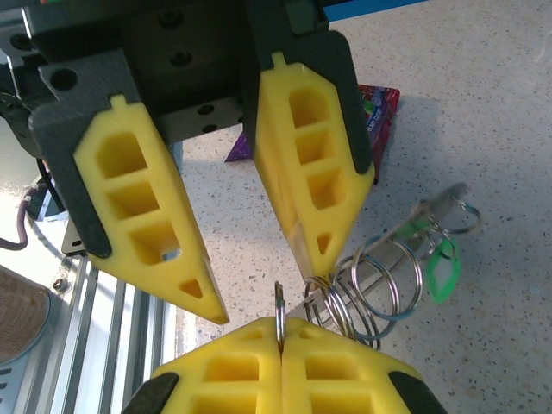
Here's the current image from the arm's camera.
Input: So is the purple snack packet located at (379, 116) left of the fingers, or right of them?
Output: right
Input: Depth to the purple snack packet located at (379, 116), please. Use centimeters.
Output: 35.1
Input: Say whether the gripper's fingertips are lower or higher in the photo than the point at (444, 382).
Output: higher
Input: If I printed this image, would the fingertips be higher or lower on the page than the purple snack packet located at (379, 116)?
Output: lower
